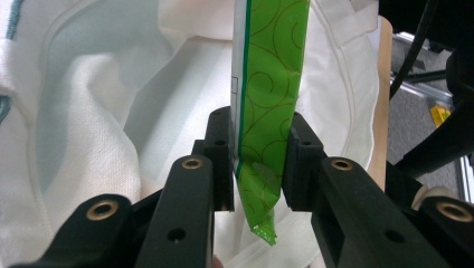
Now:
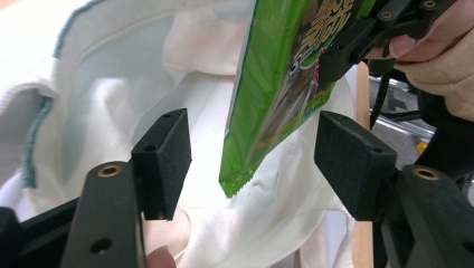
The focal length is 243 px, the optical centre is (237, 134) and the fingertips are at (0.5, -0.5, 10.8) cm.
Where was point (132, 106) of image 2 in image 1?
[125, 82]
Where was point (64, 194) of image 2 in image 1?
[44, 205]
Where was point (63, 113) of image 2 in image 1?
[29, 109]
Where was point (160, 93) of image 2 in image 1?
[157, 63]
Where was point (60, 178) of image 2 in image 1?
[37, 184]
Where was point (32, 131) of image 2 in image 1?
out of view
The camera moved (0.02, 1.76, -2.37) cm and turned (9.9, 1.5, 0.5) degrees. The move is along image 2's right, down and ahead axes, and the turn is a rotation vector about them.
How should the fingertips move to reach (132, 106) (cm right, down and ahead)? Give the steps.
Match in image 1: (125, 82)
Lens distortion: small
Without the rotation = (125, 82) rotated by (-9.9, -1.5, -0.5) degrees = (119, 125)
Parallax in y = 125 − 106 = 19 px
Pixels from centre = 125 − 134 = -9 px
Depth = (focal length × move down − pixels from centre × move ahead) ÷ parallax = (243 × 1.76 − (-9) × (-2.37)) ÷ 19 = (427.68 − 21.33) ÷ 19 = 406.35 ÷ 19 = 21.4 cm
Right of the camera = (x − centre x) × depth ÷ focal length = (132 − 237) × 21.4 ÷ 243 = -9.2 cm
Down from the camera = (y − centre y) × depth ÷ focal length = (106 − 134) × 21.4 ÷ 243 = -2.5 cm
Offset = (right, down, depth) − fingertips = (-9.2, -2.5, 21.4) − (0.5, -0.5, 10.8) = (-9.7, -2.0, 10.6) cm
Between the fingers? no
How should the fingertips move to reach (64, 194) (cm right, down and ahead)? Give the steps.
Match in image 1: (44, 205)
Lens distortion: small
Without the rotation = (44, 205) rotated by (-9.9, -1.5, -0.5) degrees = (20, 258)
Parallax in y = 258 − 194 = 64 px
Pixels from centre = 258 − 134 = 124 px
Depth = (focal length × move down − pixels from centre × move ahead) ÷ parallax = (243 × 1.76 − 124 × (-2.37)) ÷ 64 = (427.68 − (-293.88)) ÷ 64 = 721.56 ÷ 64 = 11.3 cm
Right of the camera = (x − centre x) × depth ÷ focal length = (64 − 237) × 11.3 ÷ 243 = -8.0 cm
Down from the camera = (y − centre y) × depth ÷ focal length = (194 − 134) × 11.3 ÷ 243 = 2.8 cm
Offset = (right, down, depth) − fingertips = (-8.0, 2.8, 11.3) − (0.5, -0.5, 10.8) = (-8.5, 3.3, 0.5) cm
Between the fingers? no
